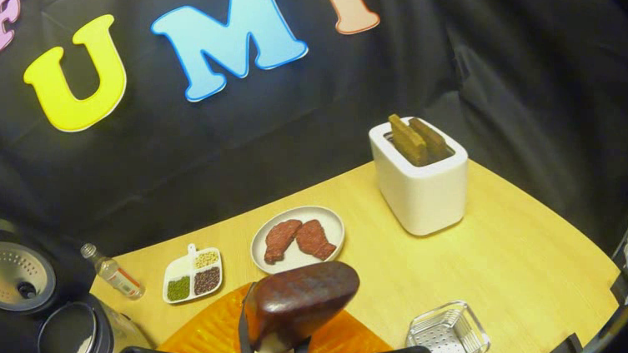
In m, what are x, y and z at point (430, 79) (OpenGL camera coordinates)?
(0.423, 0.380, -0.822)

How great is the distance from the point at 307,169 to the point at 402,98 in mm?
430

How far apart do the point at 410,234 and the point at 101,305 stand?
1.961 feet

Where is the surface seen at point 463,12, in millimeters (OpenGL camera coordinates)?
(548, 628, -637)

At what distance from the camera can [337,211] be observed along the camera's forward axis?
61.0 centimetres

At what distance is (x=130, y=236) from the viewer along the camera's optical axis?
690 millimetres

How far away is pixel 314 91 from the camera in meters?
0.731

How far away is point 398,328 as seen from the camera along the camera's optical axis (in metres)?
0.318

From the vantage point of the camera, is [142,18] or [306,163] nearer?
[142,18]

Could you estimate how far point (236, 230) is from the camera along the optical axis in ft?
2.172

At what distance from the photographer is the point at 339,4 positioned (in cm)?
64.9

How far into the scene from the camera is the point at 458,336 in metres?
0.246

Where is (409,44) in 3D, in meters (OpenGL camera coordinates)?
(0.346, 0.503, -0.769)

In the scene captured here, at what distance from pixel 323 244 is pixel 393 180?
19.3 cm

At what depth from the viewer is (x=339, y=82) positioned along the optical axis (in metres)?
0.745

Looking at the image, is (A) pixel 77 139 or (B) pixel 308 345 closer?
(B) pixel 308 345

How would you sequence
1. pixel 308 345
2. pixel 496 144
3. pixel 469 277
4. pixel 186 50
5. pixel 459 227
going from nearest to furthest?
pixel 308 345 < pixel 469 277 < pixel 459 227 < pixel 186 50 < pixel 496 144

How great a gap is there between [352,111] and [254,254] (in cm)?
54.5

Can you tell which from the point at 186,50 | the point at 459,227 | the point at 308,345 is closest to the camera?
the point at 308,345

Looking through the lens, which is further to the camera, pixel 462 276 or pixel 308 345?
pixel 462 276

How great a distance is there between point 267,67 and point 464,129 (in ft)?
2.367

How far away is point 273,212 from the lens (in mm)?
683

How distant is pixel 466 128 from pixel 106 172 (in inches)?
47.29
